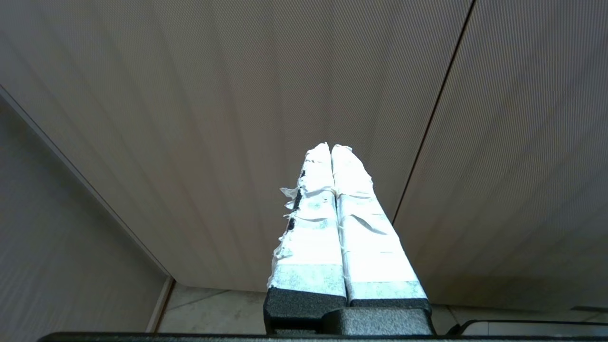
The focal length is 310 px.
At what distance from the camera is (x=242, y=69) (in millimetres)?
266

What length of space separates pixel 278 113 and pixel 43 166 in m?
0.346

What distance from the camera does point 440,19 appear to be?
0.222m

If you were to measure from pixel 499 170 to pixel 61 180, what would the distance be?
1.877 feet

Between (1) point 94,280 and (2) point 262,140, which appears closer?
(2) point 262,140

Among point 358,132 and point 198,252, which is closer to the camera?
point 358,132

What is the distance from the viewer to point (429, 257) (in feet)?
1.692

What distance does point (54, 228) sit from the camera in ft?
1.416

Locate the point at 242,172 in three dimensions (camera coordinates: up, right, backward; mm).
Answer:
(4, -76, -374)

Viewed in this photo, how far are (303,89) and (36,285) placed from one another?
44.1cm

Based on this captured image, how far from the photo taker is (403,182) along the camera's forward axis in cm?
36.8

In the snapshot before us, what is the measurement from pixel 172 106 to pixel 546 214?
0.472 meters

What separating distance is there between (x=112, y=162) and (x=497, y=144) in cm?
43.8

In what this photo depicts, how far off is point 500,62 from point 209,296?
75.3 cm

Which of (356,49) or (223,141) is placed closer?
(356,49)

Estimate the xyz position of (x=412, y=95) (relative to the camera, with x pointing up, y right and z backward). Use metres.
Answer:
(0.071, 0.094, -0.273)

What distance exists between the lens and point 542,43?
23.0cm

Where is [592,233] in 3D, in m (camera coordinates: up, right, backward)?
(-0.081, 0.401, -0.433)

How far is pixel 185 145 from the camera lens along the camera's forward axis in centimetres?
34.6

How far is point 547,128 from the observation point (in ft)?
0.956

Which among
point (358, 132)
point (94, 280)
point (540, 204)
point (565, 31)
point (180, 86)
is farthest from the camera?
point (94, 280)

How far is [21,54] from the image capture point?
0.273 meters

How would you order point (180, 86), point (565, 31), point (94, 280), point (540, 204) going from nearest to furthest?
point (565, 31) < point (180, 86) < point (540, 204) < point (94, 280)
